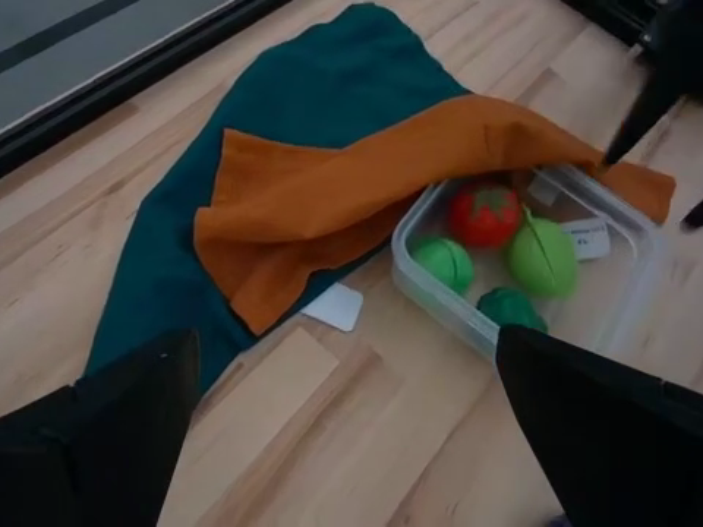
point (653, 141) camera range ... 54.1 centimeters.
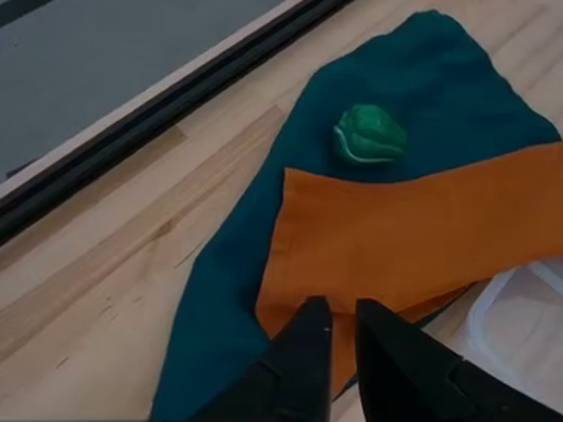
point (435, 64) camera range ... 47.6 centimeters.
